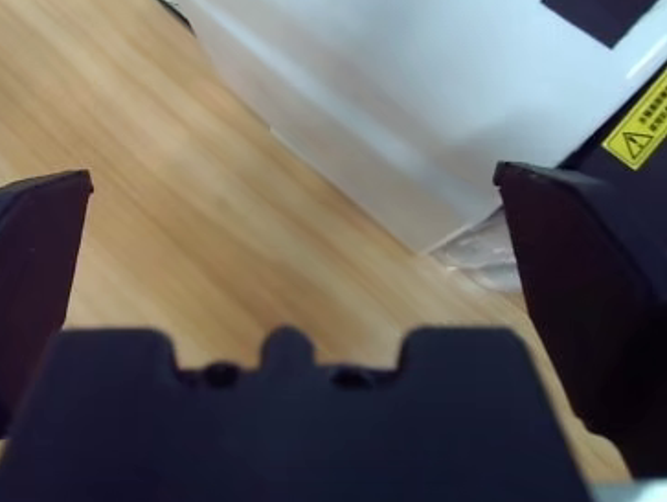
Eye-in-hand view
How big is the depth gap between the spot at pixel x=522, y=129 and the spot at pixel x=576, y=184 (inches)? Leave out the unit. 1.9
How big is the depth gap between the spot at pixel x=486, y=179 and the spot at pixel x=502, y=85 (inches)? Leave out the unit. 1.1
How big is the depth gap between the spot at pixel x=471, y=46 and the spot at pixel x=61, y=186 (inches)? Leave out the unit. 1.5
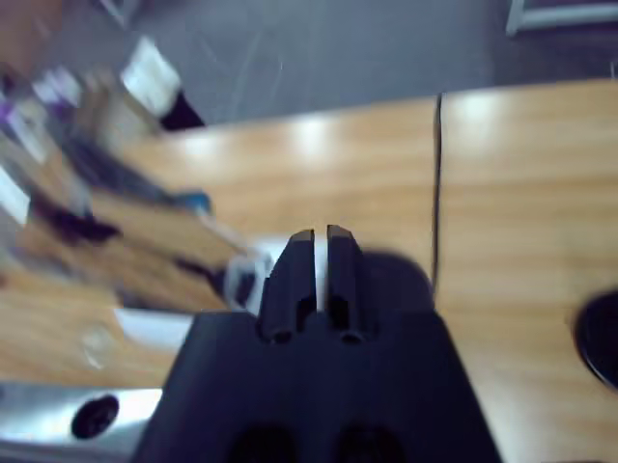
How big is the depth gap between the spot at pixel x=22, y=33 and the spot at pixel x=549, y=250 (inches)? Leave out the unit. 95.7
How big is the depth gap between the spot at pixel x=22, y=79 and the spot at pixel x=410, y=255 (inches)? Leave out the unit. 98.1
